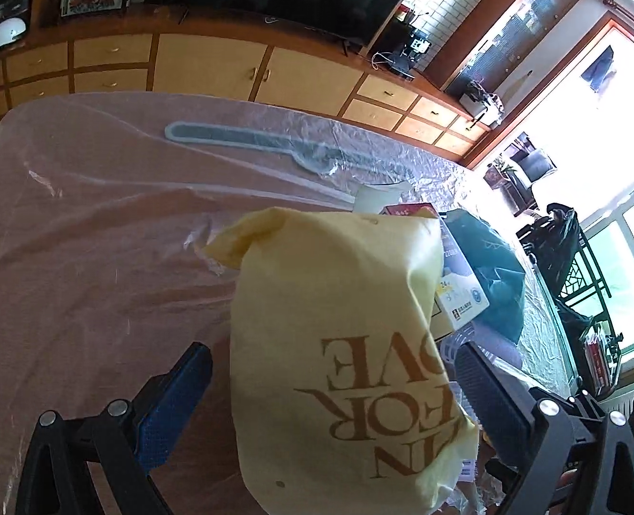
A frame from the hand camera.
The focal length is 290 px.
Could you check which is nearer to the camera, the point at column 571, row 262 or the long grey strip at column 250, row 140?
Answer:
The long grey strip at column 250, row 140
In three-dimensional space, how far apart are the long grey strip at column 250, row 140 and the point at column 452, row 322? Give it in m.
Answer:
Approximately 0.227m
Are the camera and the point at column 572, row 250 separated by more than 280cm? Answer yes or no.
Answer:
No
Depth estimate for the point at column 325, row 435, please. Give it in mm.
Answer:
Approximately 86mm
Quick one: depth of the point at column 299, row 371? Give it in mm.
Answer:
Approximately 92mm
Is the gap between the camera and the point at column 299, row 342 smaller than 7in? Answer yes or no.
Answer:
Yes
